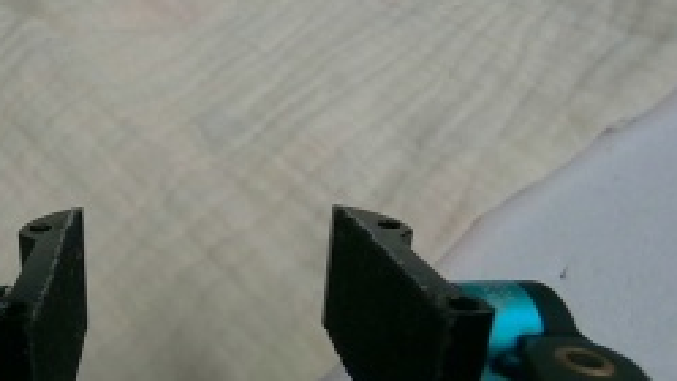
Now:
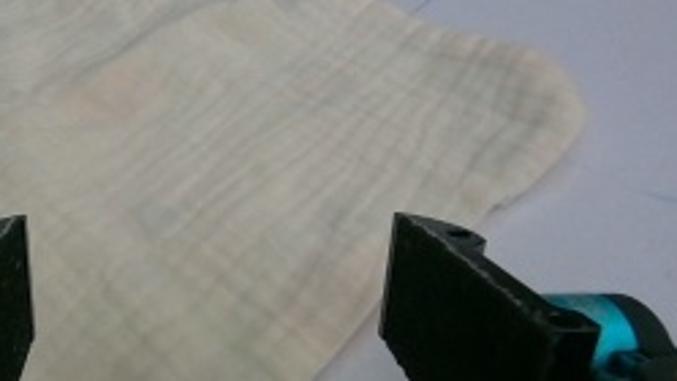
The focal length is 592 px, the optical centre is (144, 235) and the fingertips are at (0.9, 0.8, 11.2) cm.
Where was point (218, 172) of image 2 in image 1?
[291, 83]
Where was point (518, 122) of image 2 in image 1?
[640, 36]
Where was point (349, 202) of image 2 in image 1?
[438, 119]
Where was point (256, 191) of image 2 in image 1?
[334, 104]
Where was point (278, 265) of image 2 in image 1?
[357, 181]
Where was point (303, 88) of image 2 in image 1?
out of view
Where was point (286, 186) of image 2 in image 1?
[367, 99]
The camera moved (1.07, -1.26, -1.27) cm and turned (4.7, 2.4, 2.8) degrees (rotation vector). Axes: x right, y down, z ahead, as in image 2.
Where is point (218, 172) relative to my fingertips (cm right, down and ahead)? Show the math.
In image 1: (291, 83)
Lens distortion: small
Without the rotation = (291, 83) rotated by (-4.7, -2.4, -2.8) degrees = (256, 129)
Parallax in y = 129 - 172 = -43 px
Pixels from centre = 129 - 235 = -106 px
Depth = (focal length * move down - pixels from centre * move ahead) / parallax = (592 * (-1.26) - (-106) * (-1.27)) / (-43) = (-745.92 - 134.62) / (-43) = -880.54 / (-43) = 20.5 cm
Right of the camera = (x - centre x) * depth / focal length = (218 - 144) * 20.5 / 592 = 2.6 cm
Down from the camera = (y - centre y) * depth / focal length = (172 - 235) * 20.5 / 592 = -2.2 cm
Offset = (right, down, depth) - fingertips = (2.6, -2.2, 20.5) - (0.9, 0.8, 11.2) = (1.7, -3.0, 9.3) cm
Between the fingers? no
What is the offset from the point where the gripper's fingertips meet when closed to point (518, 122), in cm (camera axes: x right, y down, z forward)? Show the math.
In image 1: (640, 36)
Lens distortion: small
Without the rotation = (640, 36) rotated by (-4.7, -2.4, -2.8) degrees = (579, 72)
Parallax in x = 579 - 518 = 61 px
Pixels from centre = 579 - 144 = 435 px
Depth = (focal length * move right - pixels from centre * move ahead) / parallax = (592 * 1.07 - 435 * (-1.27)) / 61 = (633.44 - (-552.45)) / 61 = 1185.89 / 61 = 19.4 cm
Right of the camera = (x - centre x) * depth / focal length = (518 - 144) * 19.4 / 592 = 12.3 cm
Down from the camera = (y - centre y) * depth / focal length = (122 - 235) * 19.4 / 592 = -3.7 cm
Offset = (right, down, depth) - fingertips = (12.3, -3.7, 19.4) - (0.9, 0.8, 11.2) = (11.4, -4.5, 8.2) cm
Between the fingers? no
